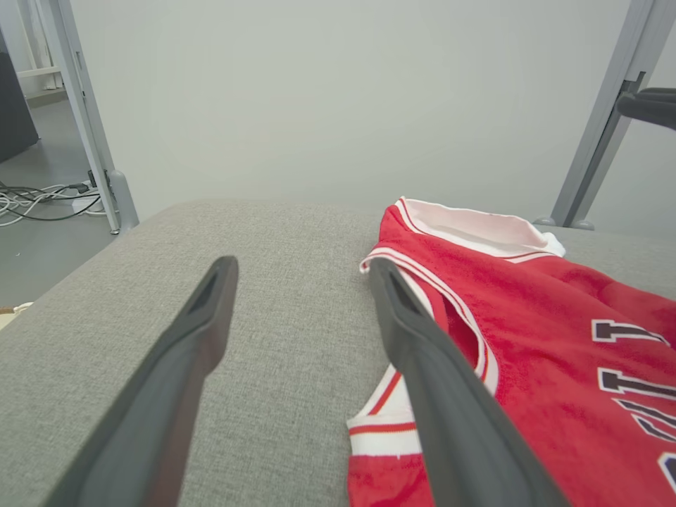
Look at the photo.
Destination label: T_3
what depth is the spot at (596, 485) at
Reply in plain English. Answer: Approximately 149 mm.
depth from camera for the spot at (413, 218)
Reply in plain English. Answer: Approximately 311 mm.
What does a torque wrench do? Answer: It tightens a fastener to a chosen torque.
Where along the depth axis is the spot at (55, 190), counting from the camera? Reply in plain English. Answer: 1154 mm from the camera.
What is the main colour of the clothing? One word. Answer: Red
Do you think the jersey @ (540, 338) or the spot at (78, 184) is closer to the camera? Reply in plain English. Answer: The jersey @ (540, 338) is the nearer one.
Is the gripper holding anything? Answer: No, the gripper's fingers are open with nothing held between them.
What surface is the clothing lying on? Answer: A grey fabric-like surface
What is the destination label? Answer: The destination label is T_3.
